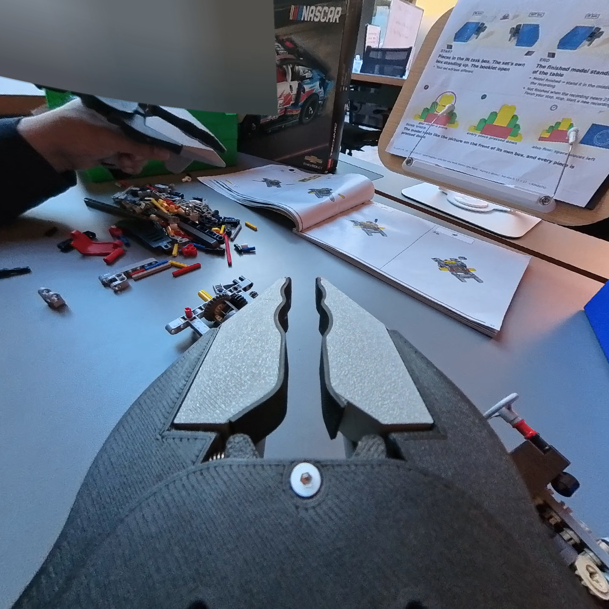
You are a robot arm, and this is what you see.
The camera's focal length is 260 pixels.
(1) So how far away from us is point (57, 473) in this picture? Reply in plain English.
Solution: 14.4 cm.
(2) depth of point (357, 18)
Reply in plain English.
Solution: Estimated at 43.3 cm.
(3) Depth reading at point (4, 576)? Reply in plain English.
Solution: It's about 11.5 cm away.
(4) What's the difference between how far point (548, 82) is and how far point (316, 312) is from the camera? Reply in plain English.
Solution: 8.0 cm behind.
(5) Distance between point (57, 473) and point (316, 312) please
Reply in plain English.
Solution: Approximately 20.6 cm.
